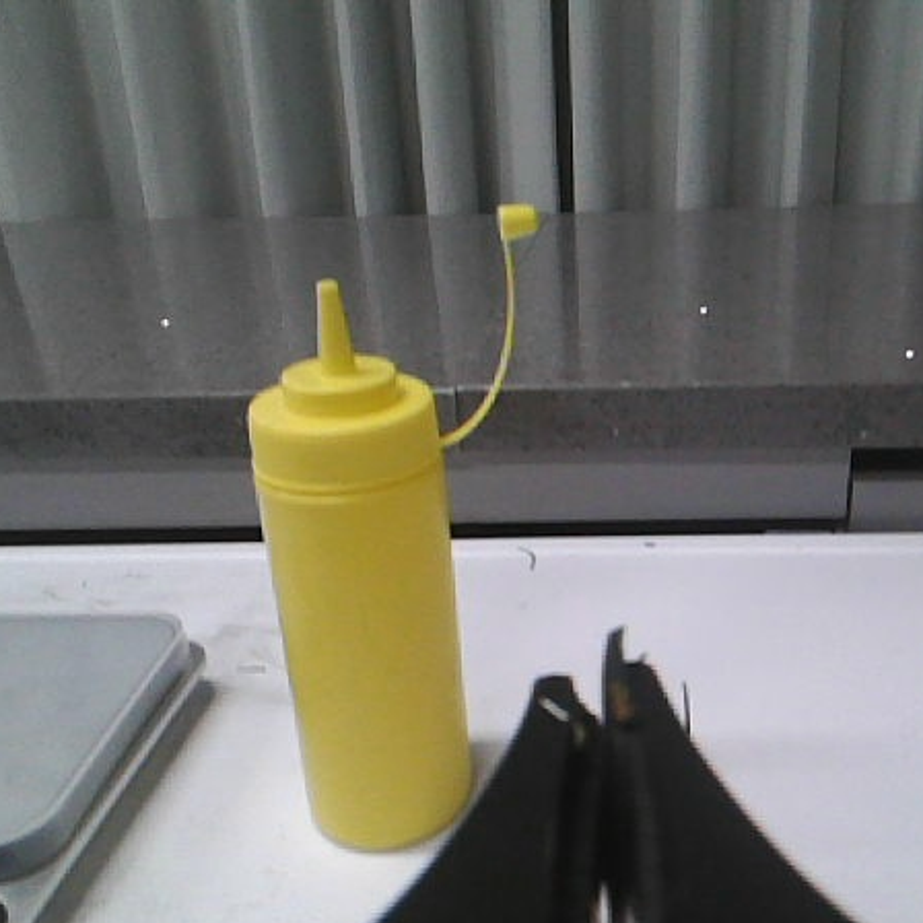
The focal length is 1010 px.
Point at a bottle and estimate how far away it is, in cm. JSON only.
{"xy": [345, 431], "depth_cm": 31.6}
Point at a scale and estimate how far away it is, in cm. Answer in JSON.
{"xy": [56, 711], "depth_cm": 39.9}
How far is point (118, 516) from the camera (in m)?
0.62
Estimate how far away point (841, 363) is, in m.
0.59
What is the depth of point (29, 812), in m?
0.35
